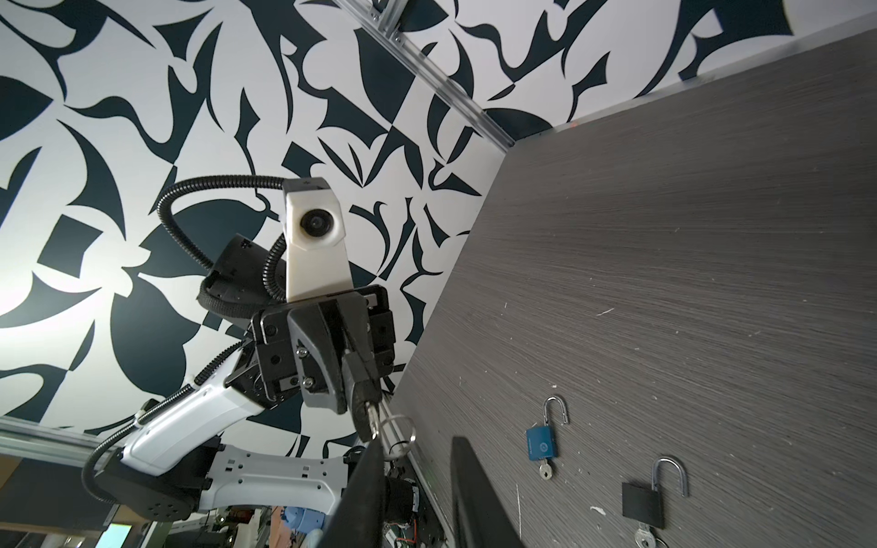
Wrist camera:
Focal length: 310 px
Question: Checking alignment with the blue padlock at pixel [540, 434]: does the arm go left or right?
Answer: Right

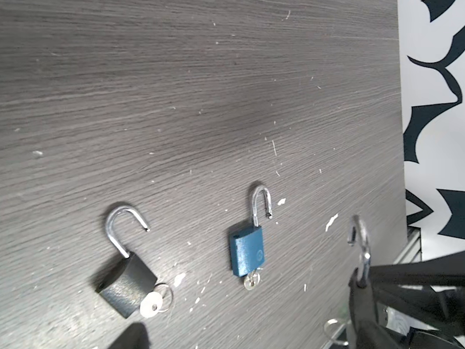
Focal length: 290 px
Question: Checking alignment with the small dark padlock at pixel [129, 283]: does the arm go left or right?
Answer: Left

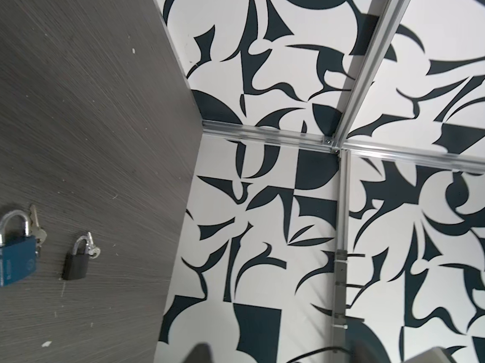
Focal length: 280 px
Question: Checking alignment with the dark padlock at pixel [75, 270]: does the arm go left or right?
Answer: Left

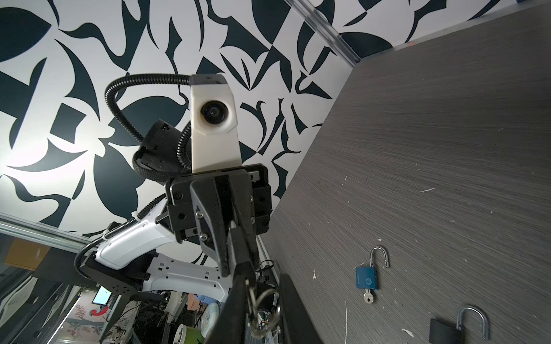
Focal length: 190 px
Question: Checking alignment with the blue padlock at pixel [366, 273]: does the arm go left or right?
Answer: Right

